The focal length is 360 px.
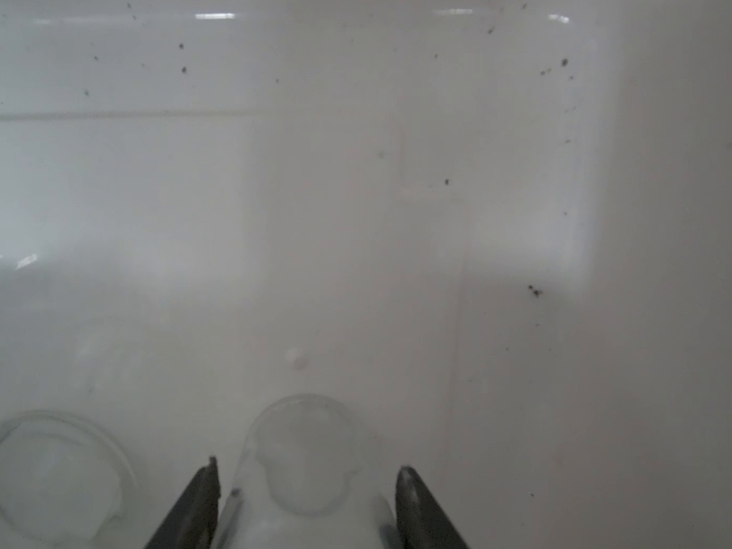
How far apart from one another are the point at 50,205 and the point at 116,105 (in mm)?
33

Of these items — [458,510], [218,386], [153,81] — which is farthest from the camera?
[458,510]

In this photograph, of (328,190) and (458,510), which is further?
(458,510)

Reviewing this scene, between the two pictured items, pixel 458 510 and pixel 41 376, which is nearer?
pixel 41 376

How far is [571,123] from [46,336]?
162 millimetres

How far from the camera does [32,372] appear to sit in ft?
0.324

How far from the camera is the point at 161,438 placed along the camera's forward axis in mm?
110

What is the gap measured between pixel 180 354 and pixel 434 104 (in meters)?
0.100

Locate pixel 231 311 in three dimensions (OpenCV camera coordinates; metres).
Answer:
(-0.042, 0.011, 0.104)

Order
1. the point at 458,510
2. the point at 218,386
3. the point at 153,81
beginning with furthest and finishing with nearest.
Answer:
the point at 458,510 > the point at 218,386 > the point at 153,81

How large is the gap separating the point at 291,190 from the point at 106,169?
0.170ft

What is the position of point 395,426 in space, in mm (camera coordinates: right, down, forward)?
(9, 48, 121)

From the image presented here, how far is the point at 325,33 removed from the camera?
3.55 inches

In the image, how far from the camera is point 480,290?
113 millimetres

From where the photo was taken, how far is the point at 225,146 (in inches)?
3.65

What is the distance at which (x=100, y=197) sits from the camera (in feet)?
0.296

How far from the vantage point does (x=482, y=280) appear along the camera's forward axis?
0.369ft

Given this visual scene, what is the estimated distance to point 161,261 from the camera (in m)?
0.097

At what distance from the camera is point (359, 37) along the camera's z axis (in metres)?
0.092

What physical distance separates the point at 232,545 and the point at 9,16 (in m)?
0.130

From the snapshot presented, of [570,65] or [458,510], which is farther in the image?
[458,510]

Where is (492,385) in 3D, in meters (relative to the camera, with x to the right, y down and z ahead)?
(0.039, 0.034, 0.122)
